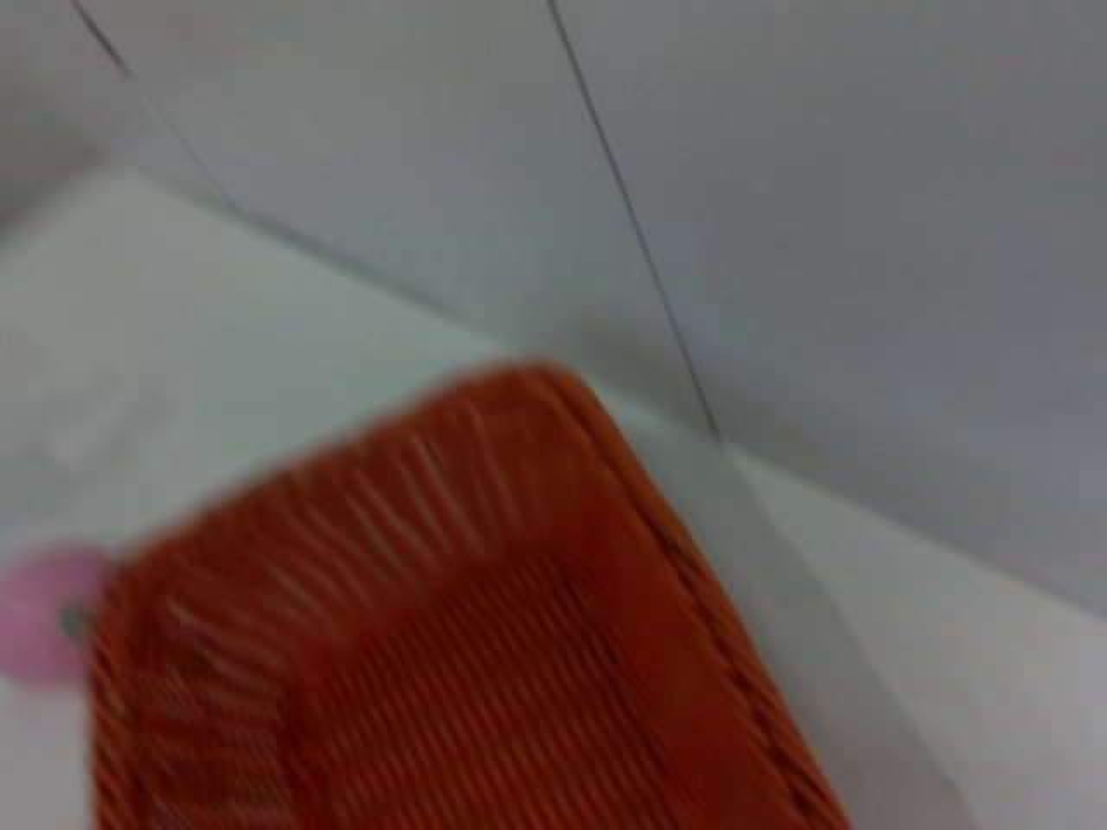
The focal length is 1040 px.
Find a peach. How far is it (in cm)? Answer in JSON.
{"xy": [45, 616], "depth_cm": 46.5}
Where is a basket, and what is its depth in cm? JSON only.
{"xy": [450, 642], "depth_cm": 42.9}
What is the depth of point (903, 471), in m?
0.365
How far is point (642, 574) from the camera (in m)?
0.353
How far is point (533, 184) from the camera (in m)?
0.376
